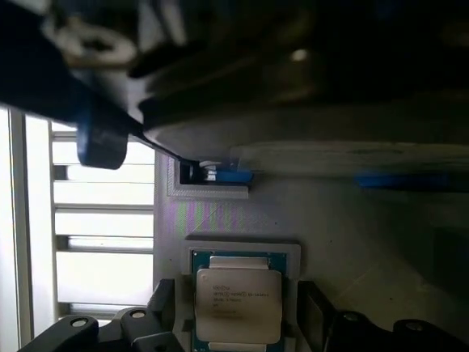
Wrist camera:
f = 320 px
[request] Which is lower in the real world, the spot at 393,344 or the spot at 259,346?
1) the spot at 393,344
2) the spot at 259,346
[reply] 2)
